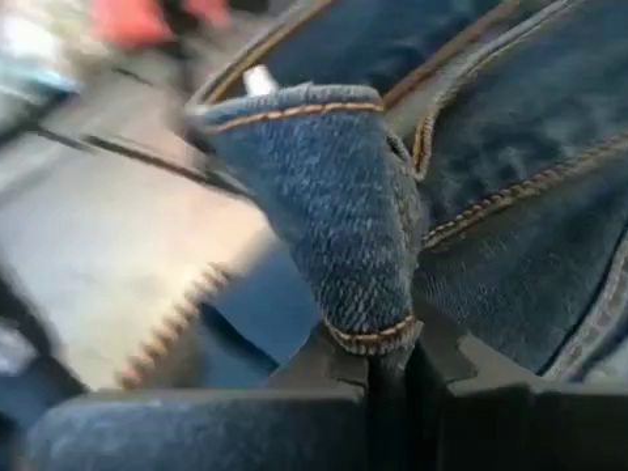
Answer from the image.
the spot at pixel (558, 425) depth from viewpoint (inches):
1.4
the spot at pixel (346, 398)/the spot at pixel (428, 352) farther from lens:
spot at pixel (428, 352)
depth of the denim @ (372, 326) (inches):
2.9
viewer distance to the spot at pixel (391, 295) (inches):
3.0
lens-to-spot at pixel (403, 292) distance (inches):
3.1
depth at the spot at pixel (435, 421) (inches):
2.5
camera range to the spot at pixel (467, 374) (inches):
2.4
